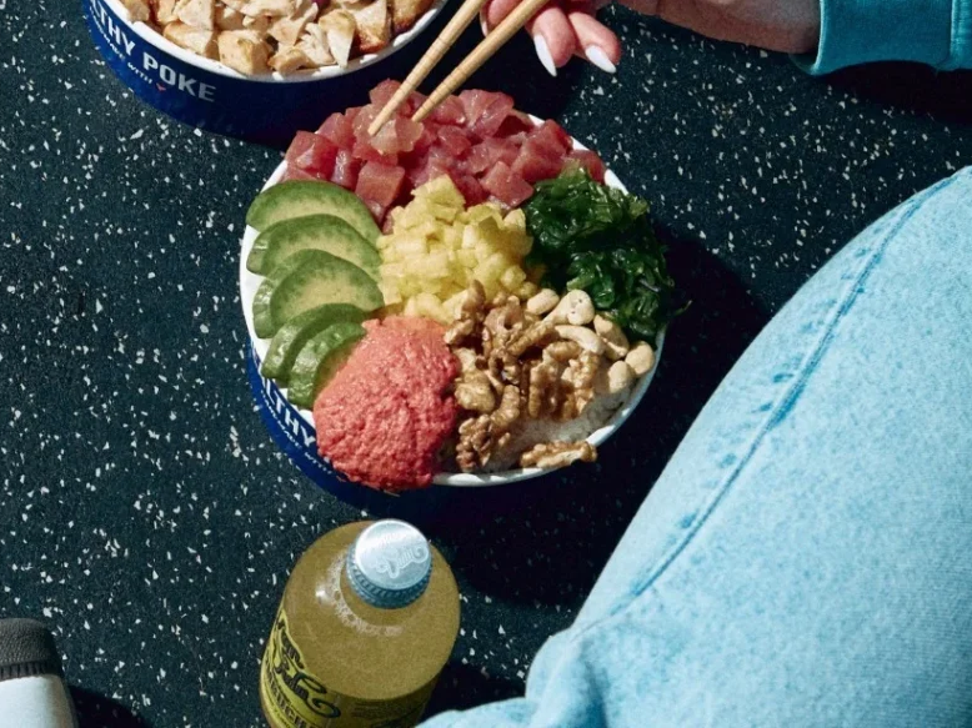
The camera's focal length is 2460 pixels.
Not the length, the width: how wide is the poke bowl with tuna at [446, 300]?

about 0.148 m

